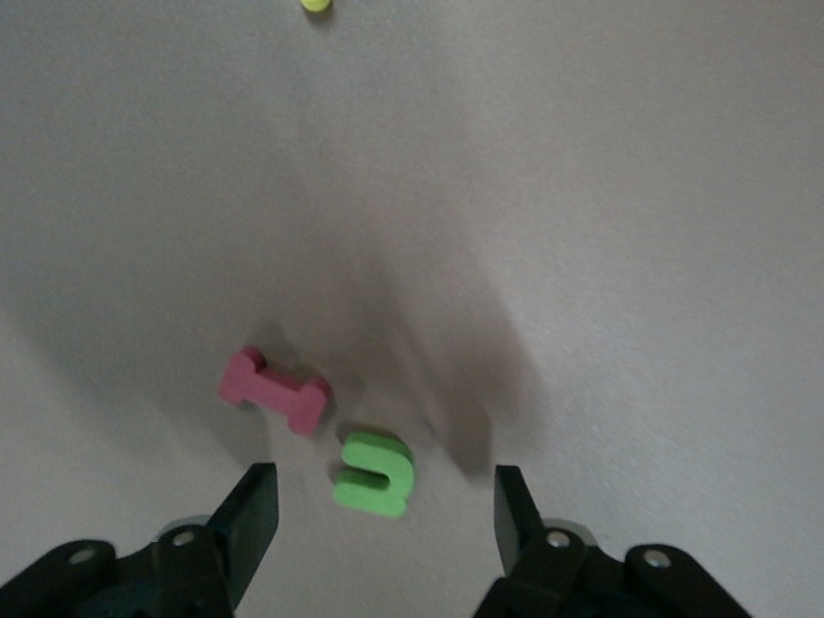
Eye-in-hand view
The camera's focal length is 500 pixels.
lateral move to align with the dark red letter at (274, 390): left by 0.032m
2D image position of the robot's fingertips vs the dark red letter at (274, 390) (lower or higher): lower
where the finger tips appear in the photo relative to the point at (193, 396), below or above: below
